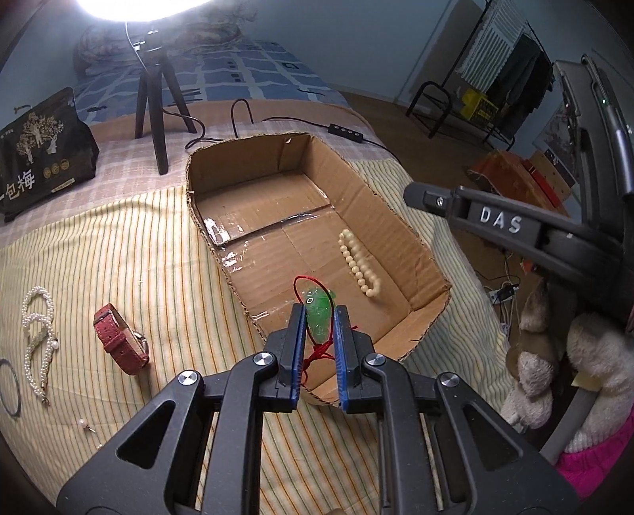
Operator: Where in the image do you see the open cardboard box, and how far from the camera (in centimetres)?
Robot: (x=397, y=221), 24.9 centimeters
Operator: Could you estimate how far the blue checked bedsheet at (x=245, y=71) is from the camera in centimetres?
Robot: 60.6
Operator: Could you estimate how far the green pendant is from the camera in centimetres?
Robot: 12.1
